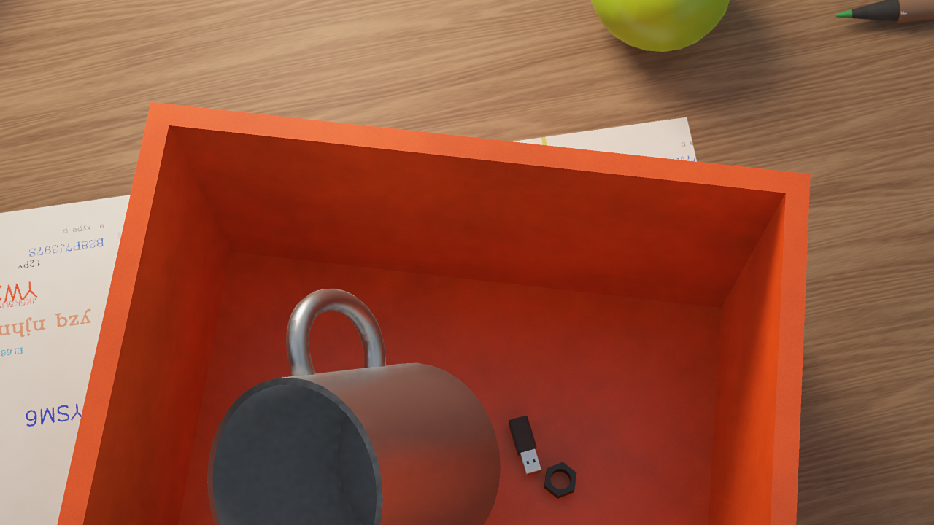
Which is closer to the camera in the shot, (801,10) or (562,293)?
(562,293)

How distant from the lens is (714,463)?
0.724 m

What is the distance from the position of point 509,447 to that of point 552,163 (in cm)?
19.2

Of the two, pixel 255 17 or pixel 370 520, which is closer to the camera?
pixel 370 520

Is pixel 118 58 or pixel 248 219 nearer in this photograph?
pixel 248 219

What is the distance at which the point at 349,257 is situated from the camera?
29.92 inches

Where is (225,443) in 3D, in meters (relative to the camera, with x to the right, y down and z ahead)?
(-0.104, 0.078, 0.587)

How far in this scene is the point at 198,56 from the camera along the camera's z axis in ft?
2.700

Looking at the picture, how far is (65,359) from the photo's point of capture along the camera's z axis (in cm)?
75.9

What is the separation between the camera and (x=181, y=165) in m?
0.649

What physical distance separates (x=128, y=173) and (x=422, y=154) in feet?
0.834

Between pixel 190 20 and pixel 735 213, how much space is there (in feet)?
1.226

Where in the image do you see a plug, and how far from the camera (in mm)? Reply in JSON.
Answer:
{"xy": [525, 444], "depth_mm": 727}

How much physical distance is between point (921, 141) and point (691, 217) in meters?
0.229

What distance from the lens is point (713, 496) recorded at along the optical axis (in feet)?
2.351

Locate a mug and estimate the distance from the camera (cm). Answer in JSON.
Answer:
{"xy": [325, 458], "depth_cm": 65.3}

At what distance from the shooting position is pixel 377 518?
54.0cm

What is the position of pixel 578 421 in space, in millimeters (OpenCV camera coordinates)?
(61, 86, 743)

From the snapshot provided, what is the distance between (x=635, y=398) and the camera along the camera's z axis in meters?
0.747
